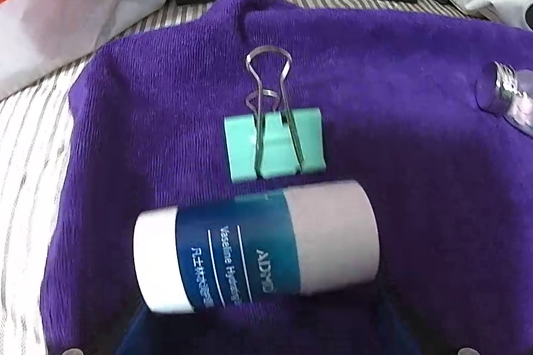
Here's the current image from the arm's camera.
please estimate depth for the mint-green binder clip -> roughly 136 mm
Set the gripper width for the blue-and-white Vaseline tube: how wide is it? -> roughly 30 mm
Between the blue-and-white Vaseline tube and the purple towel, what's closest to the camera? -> the blue-and-white Vaseline tube
